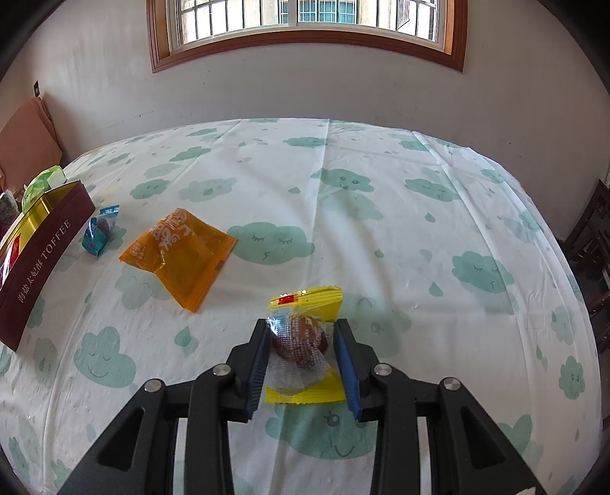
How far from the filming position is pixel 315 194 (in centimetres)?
21.5

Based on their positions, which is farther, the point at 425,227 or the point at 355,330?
the point at 425,227

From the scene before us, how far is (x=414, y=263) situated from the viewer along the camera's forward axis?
0.524 feet

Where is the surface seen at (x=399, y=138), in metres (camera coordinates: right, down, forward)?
(0.176, -0.222, 0.345)

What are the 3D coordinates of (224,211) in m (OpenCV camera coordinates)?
(-0.069, -0.047, 0.202)

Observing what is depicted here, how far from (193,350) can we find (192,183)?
0.645 feet

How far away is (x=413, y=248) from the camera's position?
0.558 ft

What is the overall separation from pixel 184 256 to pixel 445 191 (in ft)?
0.905

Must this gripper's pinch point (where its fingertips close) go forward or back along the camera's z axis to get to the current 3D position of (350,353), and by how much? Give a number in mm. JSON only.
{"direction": "back", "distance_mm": 45}

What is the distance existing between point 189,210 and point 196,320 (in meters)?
0.120

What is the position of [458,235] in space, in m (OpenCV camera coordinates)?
(0.147, -0.026, 0.181)

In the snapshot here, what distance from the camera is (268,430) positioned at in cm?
9.3

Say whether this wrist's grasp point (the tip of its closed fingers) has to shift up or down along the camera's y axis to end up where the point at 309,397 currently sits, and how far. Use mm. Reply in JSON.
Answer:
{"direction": "down", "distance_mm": 26}

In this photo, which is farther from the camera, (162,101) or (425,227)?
(162,101)

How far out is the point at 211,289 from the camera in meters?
0.147

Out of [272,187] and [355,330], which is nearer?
[355,330]

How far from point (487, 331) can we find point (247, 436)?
0.164m

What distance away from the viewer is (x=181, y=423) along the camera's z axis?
0.093 metres

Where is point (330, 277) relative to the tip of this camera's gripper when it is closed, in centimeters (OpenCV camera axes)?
(1.9, -2.8, 2.4)

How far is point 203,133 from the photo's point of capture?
0.371 meters

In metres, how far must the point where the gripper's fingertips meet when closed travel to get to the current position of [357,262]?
0.062

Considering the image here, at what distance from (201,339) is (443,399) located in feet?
0.410

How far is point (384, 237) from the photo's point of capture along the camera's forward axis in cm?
17.8

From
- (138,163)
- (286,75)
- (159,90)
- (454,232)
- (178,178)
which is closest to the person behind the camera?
(454,232)

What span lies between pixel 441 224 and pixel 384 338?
13.4 cm

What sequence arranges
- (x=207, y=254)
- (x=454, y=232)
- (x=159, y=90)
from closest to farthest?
1. (x=207, y=254)
2. (x=454, y=232)
3. (x=159, y=90)

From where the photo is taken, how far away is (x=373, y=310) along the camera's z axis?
0.136 m
